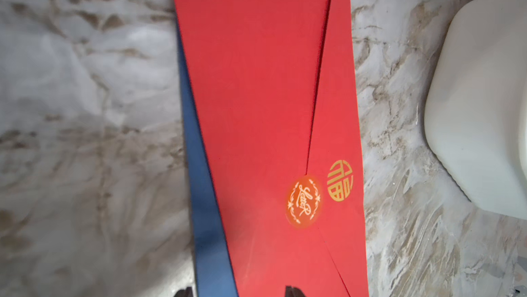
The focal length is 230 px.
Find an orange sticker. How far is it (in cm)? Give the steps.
Pixel: (304, 198)
Endpoints: (304, 176), (304, 227)
Span in pixels = 227 - 176 = 51 px
True span: about 3.1 cm
Depth = focal length * true span / span in pixels = 230 * 3.1 / 51 = 14.0 cm
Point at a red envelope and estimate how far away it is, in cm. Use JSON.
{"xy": [265, 24], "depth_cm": 11.8}
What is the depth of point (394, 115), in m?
0.188
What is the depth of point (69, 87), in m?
0.083
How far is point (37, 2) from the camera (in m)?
0.077
